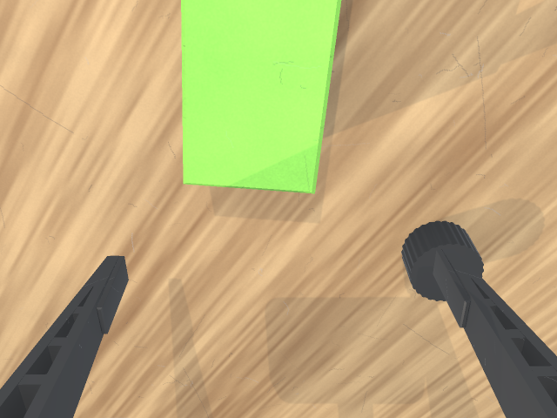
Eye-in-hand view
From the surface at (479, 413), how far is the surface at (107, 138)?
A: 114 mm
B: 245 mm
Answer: B
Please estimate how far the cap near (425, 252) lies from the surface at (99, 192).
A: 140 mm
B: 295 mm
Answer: A
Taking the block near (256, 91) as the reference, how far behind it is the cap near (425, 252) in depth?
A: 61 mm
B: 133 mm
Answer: A
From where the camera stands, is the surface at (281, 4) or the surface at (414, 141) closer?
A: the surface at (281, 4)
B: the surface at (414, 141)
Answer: A
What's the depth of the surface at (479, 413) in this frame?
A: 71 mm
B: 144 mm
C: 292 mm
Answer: C
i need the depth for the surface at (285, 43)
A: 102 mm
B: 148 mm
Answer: B
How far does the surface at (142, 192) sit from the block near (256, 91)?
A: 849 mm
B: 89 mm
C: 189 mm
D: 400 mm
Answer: B
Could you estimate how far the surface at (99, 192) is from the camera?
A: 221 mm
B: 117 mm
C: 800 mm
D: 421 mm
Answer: A
